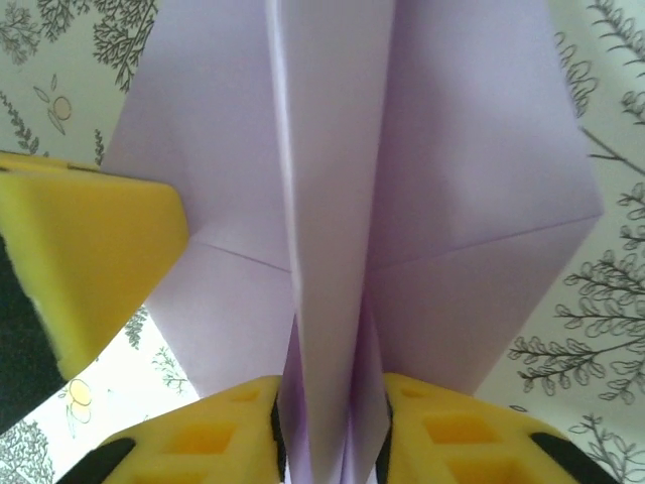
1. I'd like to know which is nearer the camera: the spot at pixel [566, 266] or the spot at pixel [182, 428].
the spot at pixel [182, 428]
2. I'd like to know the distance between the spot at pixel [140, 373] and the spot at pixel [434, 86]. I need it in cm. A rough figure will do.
13 centimetres
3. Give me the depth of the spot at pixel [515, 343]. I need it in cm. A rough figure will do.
9 centimetres
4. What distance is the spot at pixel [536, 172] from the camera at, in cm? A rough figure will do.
9 centimetres
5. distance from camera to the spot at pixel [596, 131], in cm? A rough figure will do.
8 centimetres
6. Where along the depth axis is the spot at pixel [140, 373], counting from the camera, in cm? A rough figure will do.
13 centimetres
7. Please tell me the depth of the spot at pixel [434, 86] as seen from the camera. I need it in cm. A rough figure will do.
9 centimetres
